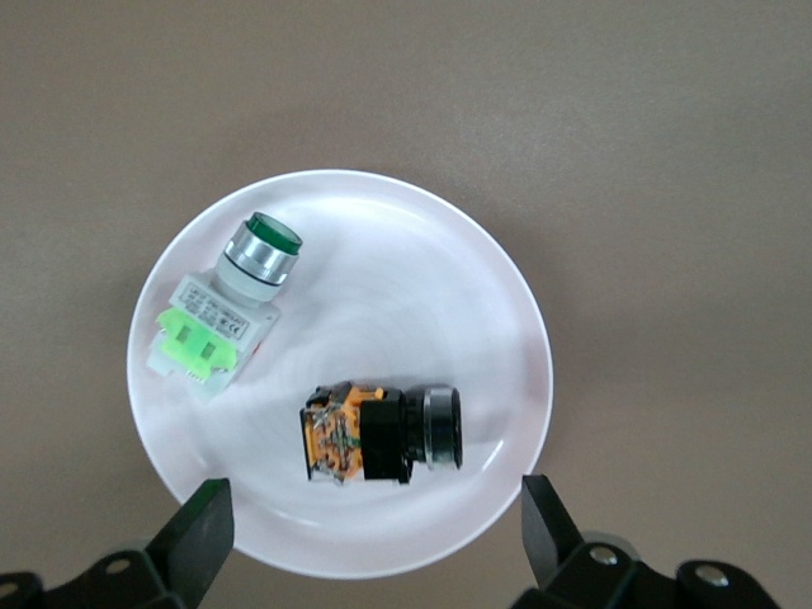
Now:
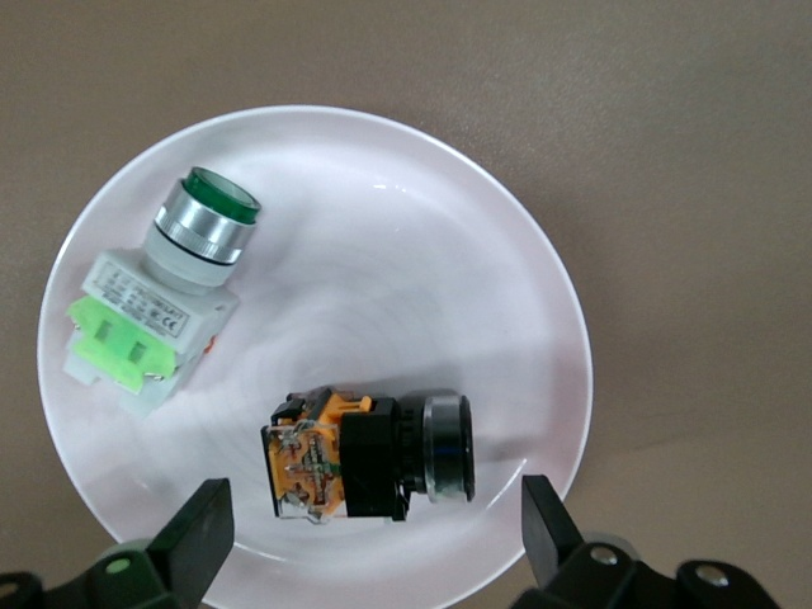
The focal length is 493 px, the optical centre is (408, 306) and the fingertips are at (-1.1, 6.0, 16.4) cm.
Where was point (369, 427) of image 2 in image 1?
[382, 410]
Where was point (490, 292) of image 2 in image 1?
[475, 308]
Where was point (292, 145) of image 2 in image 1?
[325, 196]
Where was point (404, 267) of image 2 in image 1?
[409, 288]
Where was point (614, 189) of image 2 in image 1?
[571, 231]
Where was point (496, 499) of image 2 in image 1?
[482, 470]
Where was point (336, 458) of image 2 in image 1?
[357, 434]
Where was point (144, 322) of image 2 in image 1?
[215, 328]
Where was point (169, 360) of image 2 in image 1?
[232, 357]
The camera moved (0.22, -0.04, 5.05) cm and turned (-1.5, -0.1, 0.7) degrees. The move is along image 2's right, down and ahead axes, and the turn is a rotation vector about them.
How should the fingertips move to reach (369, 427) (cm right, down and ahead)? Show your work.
Same point in image 1: (382, 410)
Lens distortion: small
Without the rotation = (382, 410) rotated by (1.5, 0.1, -0.7) degrees = (384, 397)
Disparity in y = 397 - 427 = -30 px
Pixels from centre = 397 - 306 = 91 px
Depth = (focal length * move down - pixels from centre * move ahead) / disparity = (493 * (-0.04) - 91 * 5.05) / (-30) = (-19.72 - 459.55) / (-30) = -479.27 / (-30) = 16.0 cm
Right of the camera = (x - centre x) * depth / focal length = (369 - 408) * 16.0 / 493 = -1.3 cm
Down from the camera = (y - centre y) * depth / focal length = (427 - 306) * 16.0 / 493 = 3.9 cm
From the fingertips = (right, down, depth) - fingertips = (-1.3, 3.9, 16.0) - (-1.1, 6.0, 16.4) = (-0.2, -2.1, -0.4) cm
Between the fingers? no
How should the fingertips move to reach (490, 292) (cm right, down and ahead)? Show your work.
Same point in image 1: (475, 308)
Lens distortion: small
Without the rotation = (475, 308) rotated by (1.5, 0.1, -0.7) degrees = (476, 294)
Disparity in x = 476 - 490 = -14 px
Pixels from centre = 476 - 408 = 68 px
Depth = (focal length * move right - pixels from centre * move ahead) / disparity = (493 * 0.22 - 68 * 5.05) / (-14) = (108.46 - 343.4) / (-14) = -234.94 / (-14) = 16.8 cm
Right of the camera = (x - centre x) * depth / focal length = (490 - 408) * 16.8 / 493 = 2.8 cm
Down from the camera = (y - centre y) * depth / focal length = (292 - 306) * 16.8 / 493 = -0.5 cm
From the fingertips = (right, down, depth) - fingertips = (2.8, -0.5, 16.8) - (-1.1, 6.0, 16.4) = (3.9, -6.5, 0.4) cm
Between the fingers? no
